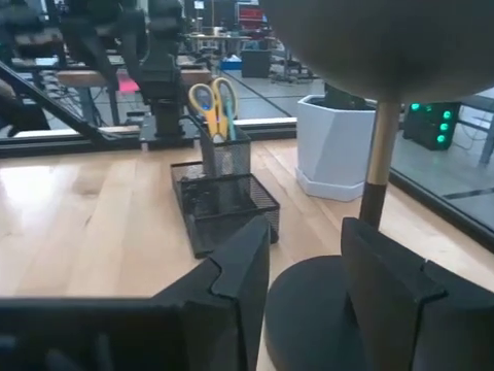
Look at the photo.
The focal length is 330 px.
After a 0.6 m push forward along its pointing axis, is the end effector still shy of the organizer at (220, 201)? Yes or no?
no

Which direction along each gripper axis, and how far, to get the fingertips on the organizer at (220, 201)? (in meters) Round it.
left 0.08 m, down 0.12 m, forward 0.31 m

